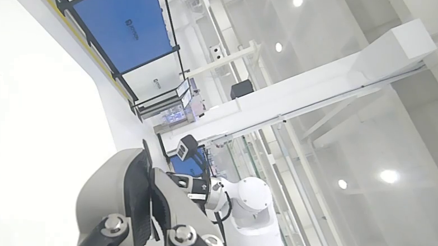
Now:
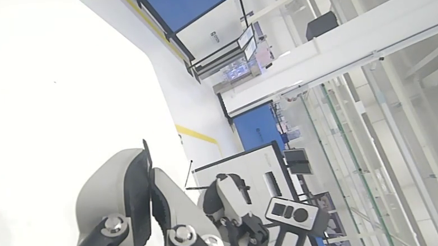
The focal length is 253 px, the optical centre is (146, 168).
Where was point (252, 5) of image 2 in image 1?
[188, 64]
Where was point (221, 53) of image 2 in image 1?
[161, 99]
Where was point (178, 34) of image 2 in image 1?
[124, 76]
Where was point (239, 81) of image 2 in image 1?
[176, 125]
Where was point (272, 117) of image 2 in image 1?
[204, 161]
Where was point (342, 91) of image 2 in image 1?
[258, 144]
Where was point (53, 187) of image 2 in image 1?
out of view
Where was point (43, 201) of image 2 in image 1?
out of view
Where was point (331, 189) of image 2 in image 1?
hidden
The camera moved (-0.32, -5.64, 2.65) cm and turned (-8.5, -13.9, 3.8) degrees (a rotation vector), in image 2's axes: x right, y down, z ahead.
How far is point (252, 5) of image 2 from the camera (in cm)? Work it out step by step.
Match in image 1: (188, 64)
Lens distortion: small
Corrected for the turn = (188, 64) rotated by (8.5, 13.9, -3.8) degrees = (252, 1)
Disparity in y = 1 - 5 = -4 px, too small to triangulate
Depth ≈ 397.3 cm
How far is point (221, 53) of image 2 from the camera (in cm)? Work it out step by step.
Match in image 1: (161, 99)
Lens distortion: small
Corrected for the turn = (161, 99) rotated by (8.5, 13.9, -3.8) degrees = (221, 49)
Disparity in y = 49 - 53 = -4 px, too small to triangulate
Depth ≈ 370.5 cm
